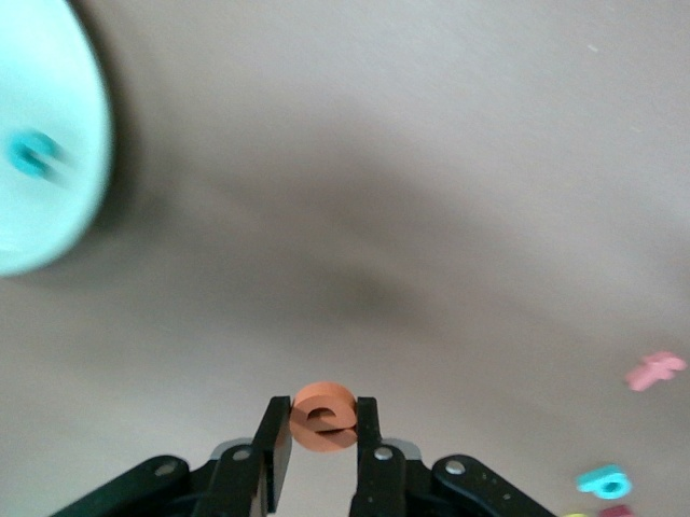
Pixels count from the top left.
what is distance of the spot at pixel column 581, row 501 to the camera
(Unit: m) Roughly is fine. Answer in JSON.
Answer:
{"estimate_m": 0.32}
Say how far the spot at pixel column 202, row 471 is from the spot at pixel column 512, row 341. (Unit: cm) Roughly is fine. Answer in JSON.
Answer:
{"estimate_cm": 21}
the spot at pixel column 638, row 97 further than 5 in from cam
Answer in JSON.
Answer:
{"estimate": true}
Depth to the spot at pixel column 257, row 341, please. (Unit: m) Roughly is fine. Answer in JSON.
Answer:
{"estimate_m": 0.28}
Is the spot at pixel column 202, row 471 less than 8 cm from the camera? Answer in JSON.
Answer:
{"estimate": false}
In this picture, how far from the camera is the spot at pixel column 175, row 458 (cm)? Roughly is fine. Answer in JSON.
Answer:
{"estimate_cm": 11}
